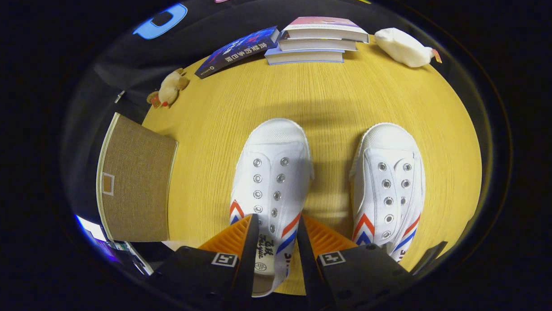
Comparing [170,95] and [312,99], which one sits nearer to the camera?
[312,99]

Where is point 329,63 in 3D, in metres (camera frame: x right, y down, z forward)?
(0.106, -0.215, 0.229)

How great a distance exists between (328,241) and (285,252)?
0.05m

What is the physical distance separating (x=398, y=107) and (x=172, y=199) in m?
0.47

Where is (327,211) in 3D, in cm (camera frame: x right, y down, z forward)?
(6.1, 7.5, 15.4)

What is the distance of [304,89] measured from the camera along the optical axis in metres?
0.22

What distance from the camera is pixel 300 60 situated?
0.809 feet

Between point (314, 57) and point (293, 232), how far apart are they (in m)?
0.34

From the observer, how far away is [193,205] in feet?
0.73

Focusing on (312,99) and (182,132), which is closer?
(312,99)

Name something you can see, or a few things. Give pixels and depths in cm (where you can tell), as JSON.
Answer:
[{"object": "tan woven fabric storage box", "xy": [135, 185]}, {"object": "yellow wood-grain table", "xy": [329, 99], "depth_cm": 20.1}]

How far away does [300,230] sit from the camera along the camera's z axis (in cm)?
11.3

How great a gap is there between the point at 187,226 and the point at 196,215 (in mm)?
43

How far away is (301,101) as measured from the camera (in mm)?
216

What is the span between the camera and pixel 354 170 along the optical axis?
14.0cm

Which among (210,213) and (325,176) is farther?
(210,213)

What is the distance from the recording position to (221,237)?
0.09 meters

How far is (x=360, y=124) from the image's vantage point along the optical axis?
17.4cm
